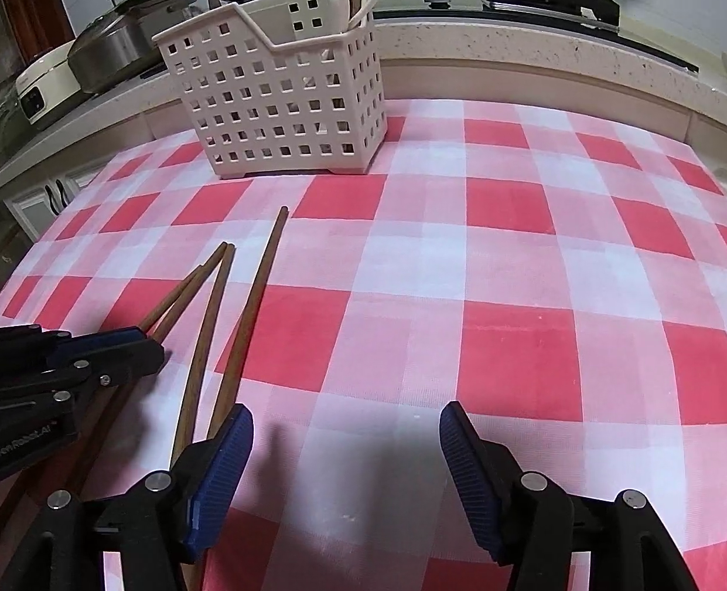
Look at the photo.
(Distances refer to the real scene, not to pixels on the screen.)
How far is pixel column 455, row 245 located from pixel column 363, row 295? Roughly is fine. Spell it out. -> Six centimetres.
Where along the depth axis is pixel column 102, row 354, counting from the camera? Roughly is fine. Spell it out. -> Fourteen centimetres.
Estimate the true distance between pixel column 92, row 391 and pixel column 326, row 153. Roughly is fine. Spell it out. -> Twenty-two centimetres.
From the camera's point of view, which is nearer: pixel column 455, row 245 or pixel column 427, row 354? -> Pixel column 427, row 354.
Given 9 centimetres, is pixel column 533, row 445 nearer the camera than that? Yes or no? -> No.
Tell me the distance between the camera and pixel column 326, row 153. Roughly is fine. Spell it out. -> Twenty-five centimetres.
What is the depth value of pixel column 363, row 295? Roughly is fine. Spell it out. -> Eighteen centimetres.
